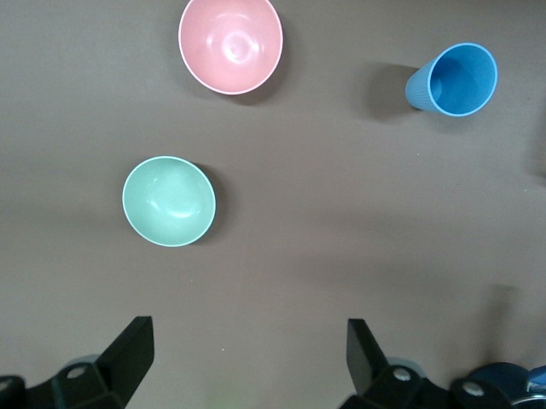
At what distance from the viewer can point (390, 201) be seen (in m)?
0.527

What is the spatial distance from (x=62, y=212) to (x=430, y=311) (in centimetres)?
64.3

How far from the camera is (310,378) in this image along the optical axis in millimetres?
604

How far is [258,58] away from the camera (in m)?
0.470

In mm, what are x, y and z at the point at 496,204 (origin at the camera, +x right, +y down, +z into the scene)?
(357, -3, 527)

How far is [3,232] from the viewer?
1.787ft

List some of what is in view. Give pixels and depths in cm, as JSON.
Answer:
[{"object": "green bowl", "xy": [168, 201], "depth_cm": 52.8}]

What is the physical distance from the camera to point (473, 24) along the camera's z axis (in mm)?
469

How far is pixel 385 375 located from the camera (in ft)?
0.343

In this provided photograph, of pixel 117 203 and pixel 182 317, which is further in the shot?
pixel 182 317

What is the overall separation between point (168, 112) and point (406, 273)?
1.528 ft

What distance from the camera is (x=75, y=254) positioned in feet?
1.816

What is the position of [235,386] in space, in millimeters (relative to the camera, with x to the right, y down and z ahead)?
(-75, 336, 610)

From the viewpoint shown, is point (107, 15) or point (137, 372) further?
point (107, 15)

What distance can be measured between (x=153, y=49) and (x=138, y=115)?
0.098 metres

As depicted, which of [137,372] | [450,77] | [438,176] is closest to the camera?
[137,372]

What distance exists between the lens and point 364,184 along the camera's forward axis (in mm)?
522

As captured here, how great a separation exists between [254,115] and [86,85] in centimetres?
25.7
